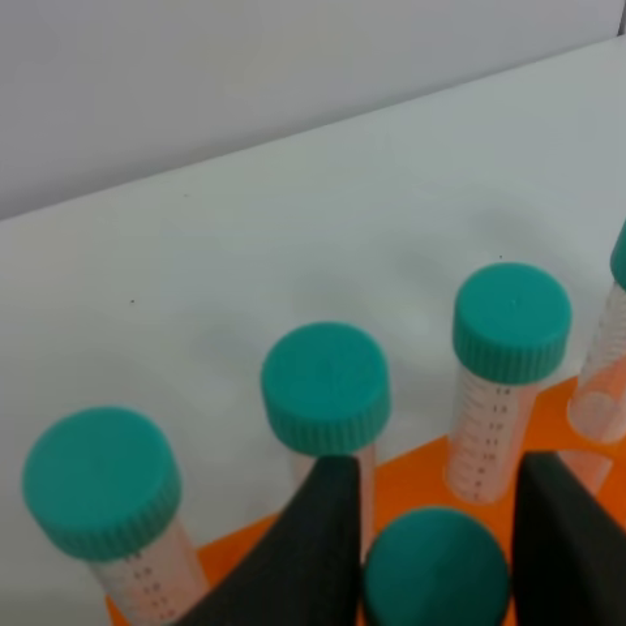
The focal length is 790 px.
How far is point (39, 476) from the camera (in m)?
0.114
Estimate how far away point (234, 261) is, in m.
0.318
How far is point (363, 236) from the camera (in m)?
0.332
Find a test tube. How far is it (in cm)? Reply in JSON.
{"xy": [437, 569], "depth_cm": 10.1}
